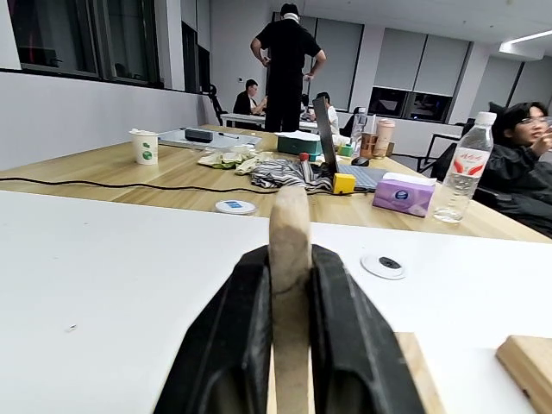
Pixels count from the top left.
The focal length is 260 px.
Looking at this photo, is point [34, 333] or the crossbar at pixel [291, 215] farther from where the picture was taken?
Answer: Point [34, 333] lies farther out.
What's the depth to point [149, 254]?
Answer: I'd estimate 31.5 centimetres.
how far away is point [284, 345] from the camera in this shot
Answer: The camera is 8.2 centimetres from point [284, 345].
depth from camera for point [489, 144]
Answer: 51.3 centimetres.
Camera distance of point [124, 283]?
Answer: I'd estimate 26.7 centimetres.
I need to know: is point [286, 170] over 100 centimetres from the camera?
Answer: no
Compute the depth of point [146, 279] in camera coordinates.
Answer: 27.6 centimetres or so.
